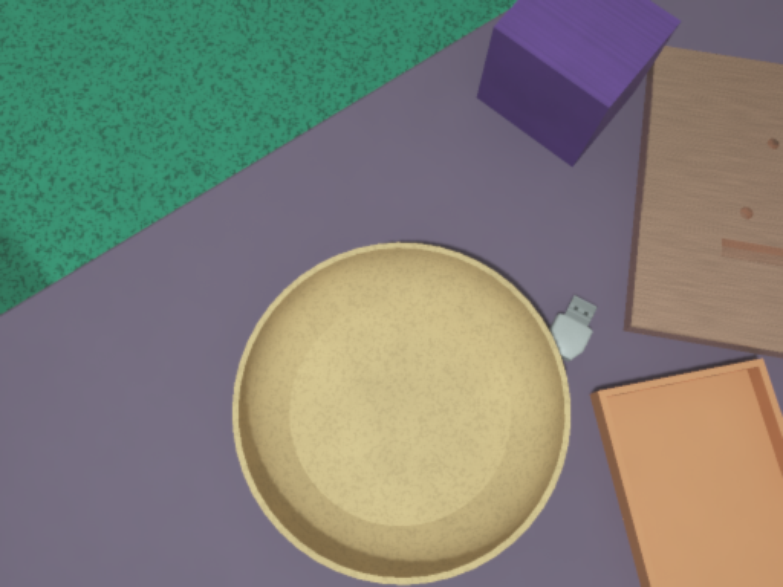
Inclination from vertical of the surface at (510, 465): 51 degrees
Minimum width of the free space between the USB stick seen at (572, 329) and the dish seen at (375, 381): 1.1 cm
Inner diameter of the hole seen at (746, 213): 0.6 cm
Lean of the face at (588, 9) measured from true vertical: 90 degrees
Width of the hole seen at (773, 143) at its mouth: 0.6 cm
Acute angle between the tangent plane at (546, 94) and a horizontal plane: 90 degrees
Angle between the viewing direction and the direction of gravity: 15 degrees
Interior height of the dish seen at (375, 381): 3.1 cm
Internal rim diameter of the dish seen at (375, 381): 13.5 cm
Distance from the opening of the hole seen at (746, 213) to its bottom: 0.6 cm
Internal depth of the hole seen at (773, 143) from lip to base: 0.6 cm
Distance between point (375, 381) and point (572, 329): 9.4 cm
